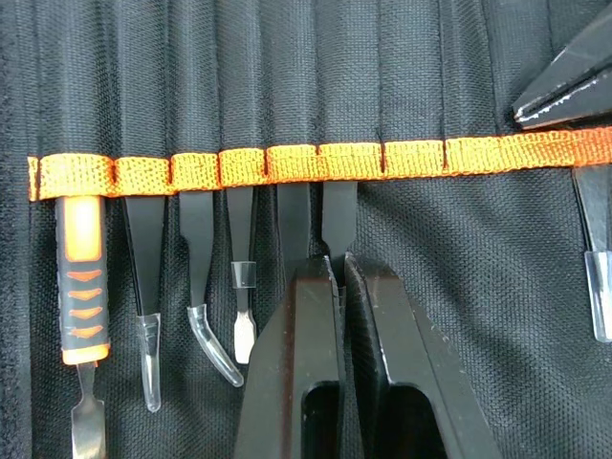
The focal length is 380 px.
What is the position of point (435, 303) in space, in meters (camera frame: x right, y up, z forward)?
(0.035, -0.020, 0.101)

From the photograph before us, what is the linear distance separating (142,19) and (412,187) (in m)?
0.086

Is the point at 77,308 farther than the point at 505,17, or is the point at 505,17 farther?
the point at 505,17

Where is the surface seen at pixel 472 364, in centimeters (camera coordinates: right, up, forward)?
(4.4, -3.6, 9.8)

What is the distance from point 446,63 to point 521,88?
0.071 ft

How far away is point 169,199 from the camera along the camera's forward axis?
0.099 meters

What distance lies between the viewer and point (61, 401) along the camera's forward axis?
0.307 feet

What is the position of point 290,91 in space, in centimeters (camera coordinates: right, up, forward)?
(-0.4, 3.6, 10.1)

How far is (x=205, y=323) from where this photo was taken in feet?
0.316

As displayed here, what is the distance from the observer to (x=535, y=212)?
0.101 meters

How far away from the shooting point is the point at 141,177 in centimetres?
9.6

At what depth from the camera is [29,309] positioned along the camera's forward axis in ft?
0.308

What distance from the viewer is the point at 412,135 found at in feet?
0.328

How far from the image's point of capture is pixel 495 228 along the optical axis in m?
0.100

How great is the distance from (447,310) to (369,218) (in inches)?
1.26

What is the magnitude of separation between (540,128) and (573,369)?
63 mm

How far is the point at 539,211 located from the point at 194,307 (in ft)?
0.312

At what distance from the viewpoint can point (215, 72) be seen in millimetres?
104

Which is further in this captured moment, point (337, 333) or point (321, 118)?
point (321, 118)

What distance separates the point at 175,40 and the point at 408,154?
71 millimetres
